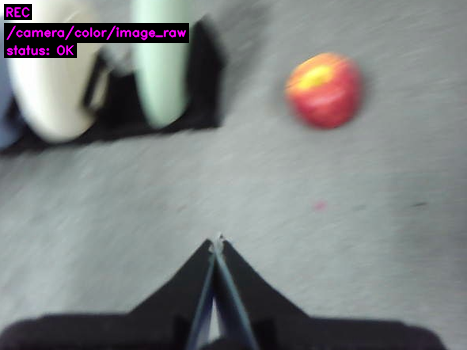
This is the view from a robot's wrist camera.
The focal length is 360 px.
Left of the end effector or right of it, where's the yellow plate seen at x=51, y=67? Left
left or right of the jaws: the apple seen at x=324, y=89 Right
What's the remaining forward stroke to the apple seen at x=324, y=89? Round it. About 0.25 m
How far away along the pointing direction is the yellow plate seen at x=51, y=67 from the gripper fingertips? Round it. About 0.29 m
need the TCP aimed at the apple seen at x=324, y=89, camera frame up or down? Up
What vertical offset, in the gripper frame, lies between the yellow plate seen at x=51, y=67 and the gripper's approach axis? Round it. Up by 0.04 m
